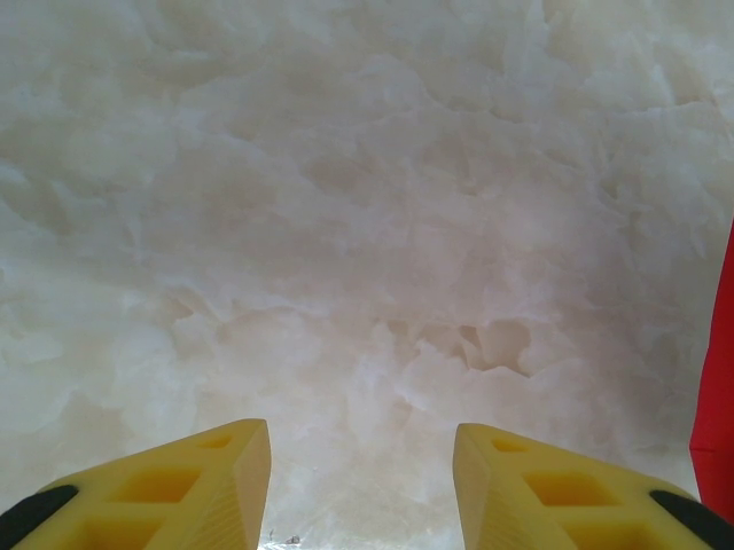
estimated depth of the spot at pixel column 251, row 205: 8 inches
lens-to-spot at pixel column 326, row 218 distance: 8 inches
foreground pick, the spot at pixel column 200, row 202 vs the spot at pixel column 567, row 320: the spot at pixel column 200, row 202
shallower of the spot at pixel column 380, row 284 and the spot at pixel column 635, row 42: the spot at pixel column 380, row 284
